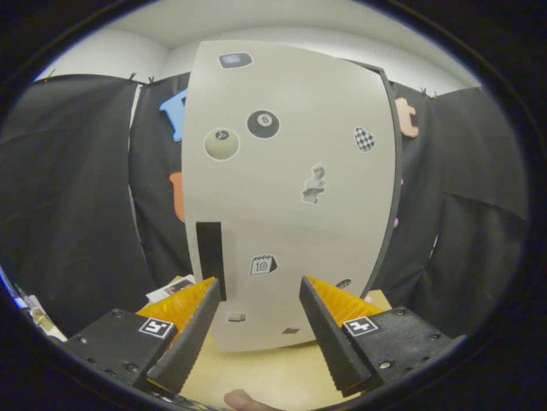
Tell me the distance from the viewpoint to the spot at pixel (150, 325). Measure in centimetres.
5.9 cm
Assess if the spot at pixel (175, 199) is at a larger distance from the camera than the spot at pixel (184, 286). True or false?
True
Depth check: is the spot at pixel (110, 152) in front of the spot at pixel (137, 285) from the camera's point of view? True or false?
True
What distance is the spot at pixel (119, 307) from the camera at (centimetres)?
59.7 cm
how far is it the spot at pixel (150, 325) to the spot at pixel (184, 286)
Measure in centimetres.
72.4 cm
I'd like to know the distance between the spot at pixel (175, 199) and the spot at pixel (137, 285). Measure in centimetres.
65.9 cm
Camera distance of the spot at pixel (152, 261) (centimetres)?
87.2 cm
Roughly how far is the spot at pixel (152, 261) from the spot at pixel (110, 152) in the actual scene (centimetres)?
76.6 cm
